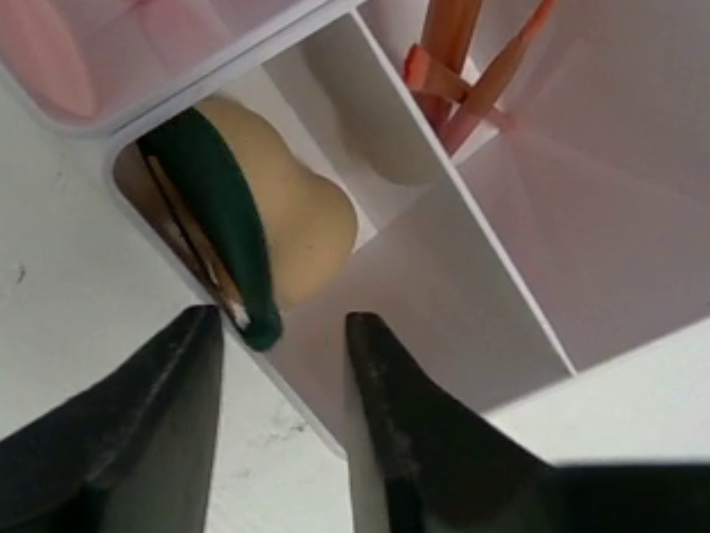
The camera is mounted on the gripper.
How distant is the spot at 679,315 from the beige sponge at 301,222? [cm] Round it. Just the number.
8
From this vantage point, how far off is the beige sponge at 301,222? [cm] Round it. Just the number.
21
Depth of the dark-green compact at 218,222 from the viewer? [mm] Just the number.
156
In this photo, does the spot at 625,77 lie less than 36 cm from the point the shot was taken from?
Yes
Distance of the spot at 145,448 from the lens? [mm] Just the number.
87
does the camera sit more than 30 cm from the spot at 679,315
No
